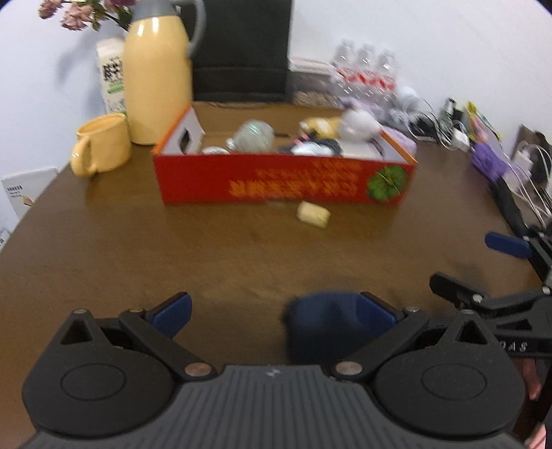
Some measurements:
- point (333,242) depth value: 27.7 cm
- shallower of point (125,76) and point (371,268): point (371,268)
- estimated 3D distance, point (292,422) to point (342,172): 28.5 cm
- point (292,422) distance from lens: 4.2 cm
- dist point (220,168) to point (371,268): 19.4 cm
